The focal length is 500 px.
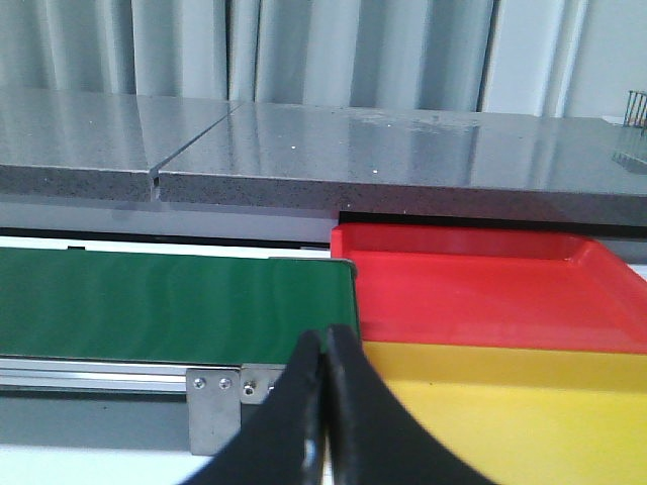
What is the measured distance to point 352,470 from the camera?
6.3 cm

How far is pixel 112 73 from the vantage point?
1184 millimetres

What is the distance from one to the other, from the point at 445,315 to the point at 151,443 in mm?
289

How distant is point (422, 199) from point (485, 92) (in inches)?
28.68

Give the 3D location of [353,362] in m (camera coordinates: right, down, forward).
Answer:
(0.006, 0.025, 0.094)

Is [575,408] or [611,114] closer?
[575,408]

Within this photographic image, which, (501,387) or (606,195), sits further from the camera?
(606,195)

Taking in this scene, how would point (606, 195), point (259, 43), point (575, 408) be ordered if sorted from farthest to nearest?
point (259, 43)
point (606, 195)
point (575, 408)

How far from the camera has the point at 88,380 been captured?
12.07 inches

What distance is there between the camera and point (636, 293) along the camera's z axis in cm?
50.4

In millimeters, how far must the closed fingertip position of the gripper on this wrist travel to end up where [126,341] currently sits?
248

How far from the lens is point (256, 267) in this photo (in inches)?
16.89

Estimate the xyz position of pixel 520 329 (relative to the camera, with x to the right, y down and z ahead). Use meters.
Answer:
(0.188, 0.094, 0.472)

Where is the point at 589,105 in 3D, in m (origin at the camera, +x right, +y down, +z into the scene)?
(0.634, -0.294, 1.182)

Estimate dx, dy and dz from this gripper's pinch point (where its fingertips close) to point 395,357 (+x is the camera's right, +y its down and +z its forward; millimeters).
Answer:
(57, 69, 282)

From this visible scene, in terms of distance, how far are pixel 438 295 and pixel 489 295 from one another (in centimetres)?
5.5

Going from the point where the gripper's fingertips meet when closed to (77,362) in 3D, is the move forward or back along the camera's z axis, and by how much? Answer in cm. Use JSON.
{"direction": "forward", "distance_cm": 18.9}

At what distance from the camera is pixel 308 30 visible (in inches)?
47.06

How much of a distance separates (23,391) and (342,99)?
99.2 cm

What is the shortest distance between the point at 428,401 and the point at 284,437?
0.333 metres

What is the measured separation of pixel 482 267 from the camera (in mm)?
596

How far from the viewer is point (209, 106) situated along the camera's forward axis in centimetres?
107.6

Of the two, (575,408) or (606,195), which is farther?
(606,195)

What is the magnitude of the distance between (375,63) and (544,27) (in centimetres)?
38.2

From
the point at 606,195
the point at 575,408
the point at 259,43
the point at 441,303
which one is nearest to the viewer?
the point at 575,408

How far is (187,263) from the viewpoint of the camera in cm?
43.0

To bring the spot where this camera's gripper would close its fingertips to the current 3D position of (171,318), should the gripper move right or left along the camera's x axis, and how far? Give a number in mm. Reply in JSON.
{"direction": "left", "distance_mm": 107}
